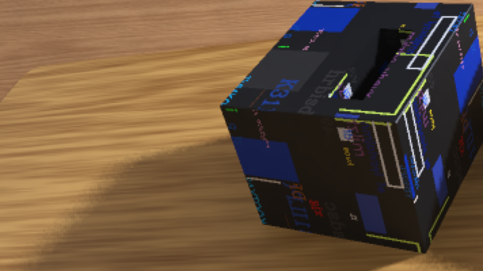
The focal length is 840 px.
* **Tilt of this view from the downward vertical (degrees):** 57
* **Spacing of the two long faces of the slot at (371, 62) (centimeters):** 1.8
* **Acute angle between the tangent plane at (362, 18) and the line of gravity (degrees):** 90
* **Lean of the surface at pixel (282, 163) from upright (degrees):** 0
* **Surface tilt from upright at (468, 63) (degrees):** 0
